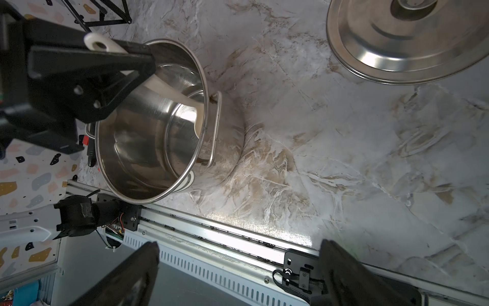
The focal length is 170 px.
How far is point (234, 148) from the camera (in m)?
0.35
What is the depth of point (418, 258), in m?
0.26
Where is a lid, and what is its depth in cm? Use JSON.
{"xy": [398, 41], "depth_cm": 28.7}
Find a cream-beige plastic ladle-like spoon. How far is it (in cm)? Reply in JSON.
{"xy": [95, 40], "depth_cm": 13.7}
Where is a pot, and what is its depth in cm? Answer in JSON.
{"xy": [153, 157], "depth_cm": 42.8}
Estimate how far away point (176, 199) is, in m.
0.45
